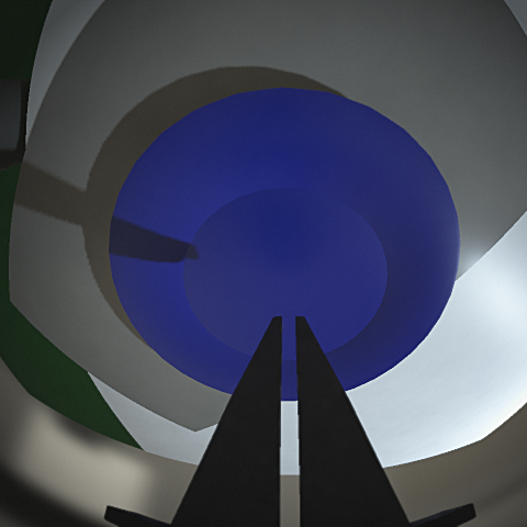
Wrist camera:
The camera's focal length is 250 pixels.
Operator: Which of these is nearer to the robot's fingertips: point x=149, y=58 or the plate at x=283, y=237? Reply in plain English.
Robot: The plate.
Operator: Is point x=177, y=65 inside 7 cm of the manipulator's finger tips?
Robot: no
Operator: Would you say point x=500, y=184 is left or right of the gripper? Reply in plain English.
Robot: Right for point x=500, y=184.
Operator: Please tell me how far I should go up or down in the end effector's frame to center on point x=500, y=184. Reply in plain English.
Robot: Jog 7.5 cm up.
